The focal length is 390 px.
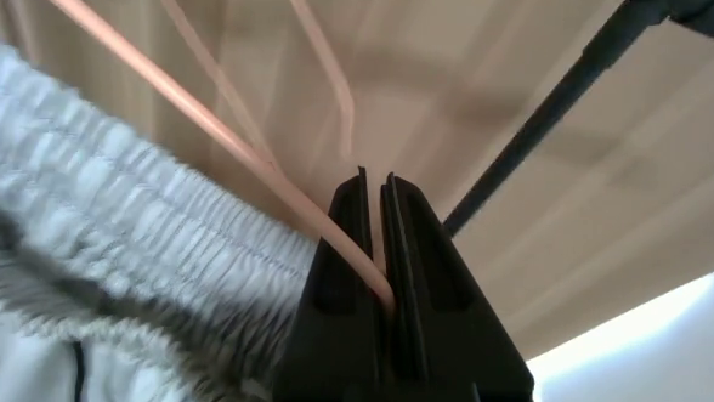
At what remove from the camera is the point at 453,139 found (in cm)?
64.0

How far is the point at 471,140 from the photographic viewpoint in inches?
25.19

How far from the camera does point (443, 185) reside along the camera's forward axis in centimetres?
73.1

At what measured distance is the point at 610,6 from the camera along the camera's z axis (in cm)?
46.8

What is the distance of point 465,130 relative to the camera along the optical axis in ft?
2.049
